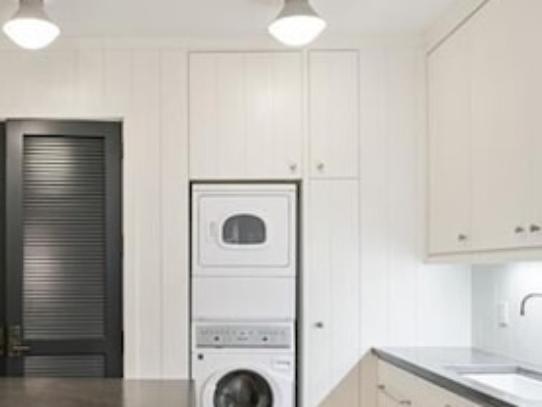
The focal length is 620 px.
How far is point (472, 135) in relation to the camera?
334 cm

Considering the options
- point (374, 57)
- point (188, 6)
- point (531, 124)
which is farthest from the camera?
point (374, 57)

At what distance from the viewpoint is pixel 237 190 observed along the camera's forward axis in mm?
3828

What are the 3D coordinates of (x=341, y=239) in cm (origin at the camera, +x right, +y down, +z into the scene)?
(41, 23, 390)

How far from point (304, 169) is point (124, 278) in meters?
1.29

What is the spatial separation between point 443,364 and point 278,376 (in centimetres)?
98

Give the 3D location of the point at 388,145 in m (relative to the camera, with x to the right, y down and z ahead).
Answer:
(0.69, -0.34, 4.01)

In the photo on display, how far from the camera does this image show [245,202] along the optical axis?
3825 millimetres

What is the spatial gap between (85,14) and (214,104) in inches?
36.1

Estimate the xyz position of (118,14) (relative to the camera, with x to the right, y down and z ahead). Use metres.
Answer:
(-0.86, -1.04, 3.45)

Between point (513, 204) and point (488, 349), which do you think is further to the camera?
point (488, 349)

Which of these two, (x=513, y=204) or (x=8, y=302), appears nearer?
(x=513, y=204)

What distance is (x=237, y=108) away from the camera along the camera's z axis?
152 inches

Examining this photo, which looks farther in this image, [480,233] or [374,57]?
[374,57]

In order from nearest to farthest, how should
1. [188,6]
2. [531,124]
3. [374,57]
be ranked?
[531,124], [188,6], [374,57]

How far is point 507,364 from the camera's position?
10.9 ft

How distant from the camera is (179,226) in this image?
3755mm

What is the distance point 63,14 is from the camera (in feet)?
11.1

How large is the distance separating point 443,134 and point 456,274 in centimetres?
88

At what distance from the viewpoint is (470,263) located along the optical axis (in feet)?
11.2

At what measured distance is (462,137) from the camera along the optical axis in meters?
3.46

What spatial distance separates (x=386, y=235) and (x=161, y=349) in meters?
1.54

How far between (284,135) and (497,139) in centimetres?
127
